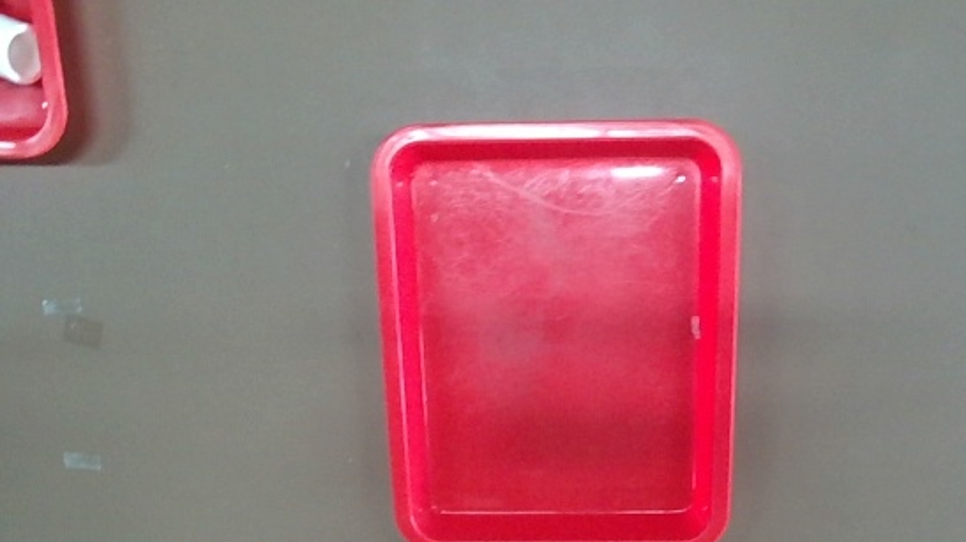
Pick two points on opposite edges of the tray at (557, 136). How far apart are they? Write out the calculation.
Physical size: about 26.7 cm
Edge pixels: (381, 341), (735, 337)
Apparent size = sqrt((735 - 381)^2 + (341 - 337)^2) = 354 px
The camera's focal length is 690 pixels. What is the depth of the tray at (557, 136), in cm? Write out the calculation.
Distance = focal length * physical size / apparent size = 690 * 26.7 / 354 = 52.0 cm
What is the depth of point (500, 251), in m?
0.53
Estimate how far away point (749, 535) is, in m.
0.57
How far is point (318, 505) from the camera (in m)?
0.57
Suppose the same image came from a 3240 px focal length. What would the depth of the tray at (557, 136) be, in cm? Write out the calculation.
Distance = focal length * physical size / apparent size = 3240 * 26.7 / 354 = 244.4 cm
